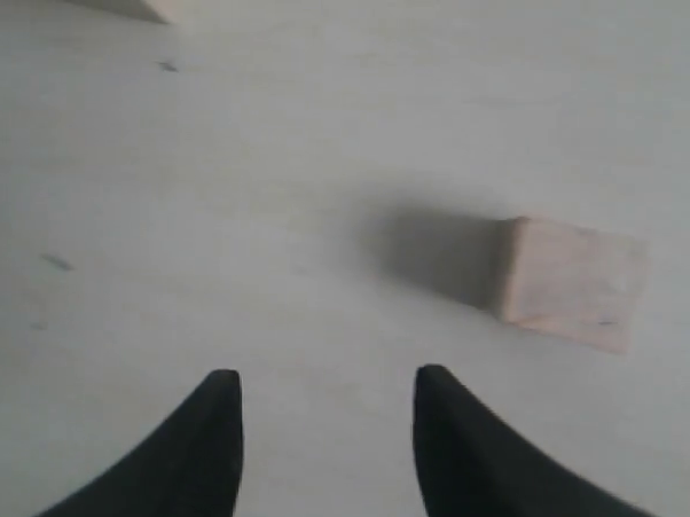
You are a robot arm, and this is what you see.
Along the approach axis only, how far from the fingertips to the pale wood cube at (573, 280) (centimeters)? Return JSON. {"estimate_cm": 7.4}
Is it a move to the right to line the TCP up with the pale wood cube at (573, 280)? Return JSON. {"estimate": true}
